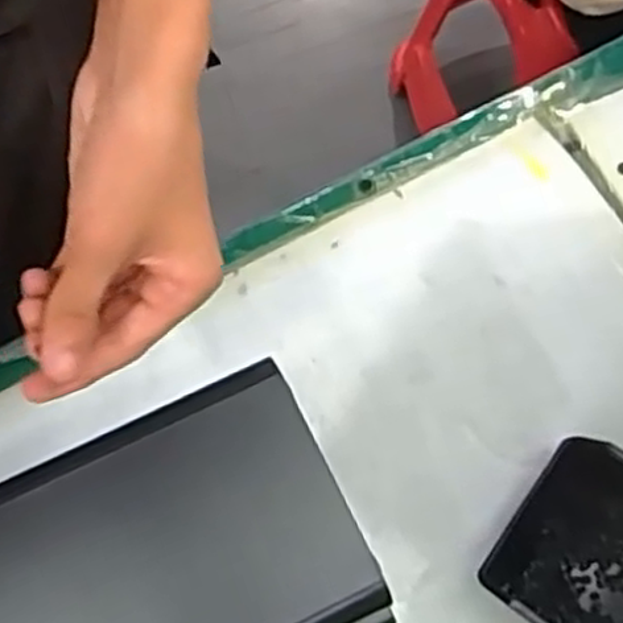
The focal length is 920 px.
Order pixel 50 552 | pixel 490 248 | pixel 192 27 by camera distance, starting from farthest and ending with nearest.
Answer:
pixel 490 248 > pixel 50 552 > pixel 192 27

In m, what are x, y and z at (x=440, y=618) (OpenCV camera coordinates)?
(0.084, 0.201, 0.622)

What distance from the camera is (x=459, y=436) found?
0.661m

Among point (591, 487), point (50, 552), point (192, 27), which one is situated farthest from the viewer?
point (591, 487)

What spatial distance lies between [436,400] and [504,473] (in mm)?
67

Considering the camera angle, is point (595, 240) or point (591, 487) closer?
point (591, 487)

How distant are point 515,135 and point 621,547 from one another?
12.23 inches

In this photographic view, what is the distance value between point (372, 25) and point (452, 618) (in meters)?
1.443

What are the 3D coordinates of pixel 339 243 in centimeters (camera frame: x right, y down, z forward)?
(2.1, -5.1, 69.1)

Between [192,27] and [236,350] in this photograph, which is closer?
[192,27]

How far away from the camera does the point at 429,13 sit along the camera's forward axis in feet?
4.426

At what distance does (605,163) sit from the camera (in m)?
0.725

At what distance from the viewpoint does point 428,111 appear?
1.421m

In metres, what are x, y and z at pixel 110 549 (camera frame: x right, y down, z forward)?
(-0.099, 0.116, 0.450)

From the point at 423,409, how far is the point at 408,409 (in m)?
0.010

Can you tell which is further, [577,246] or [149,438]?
[577,246]

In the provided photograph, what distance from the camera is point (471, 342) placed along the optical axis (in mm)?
677

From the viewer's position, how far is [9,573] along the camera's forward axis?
436 millimetres

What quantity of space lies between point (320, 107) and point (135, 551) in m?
1.533

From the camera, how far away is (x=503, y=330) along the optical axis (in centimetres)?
68.0

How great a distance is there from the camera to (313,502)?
0.451 m

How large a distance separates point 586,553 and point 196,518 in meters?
0.300

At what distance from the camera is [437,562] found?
0.633m
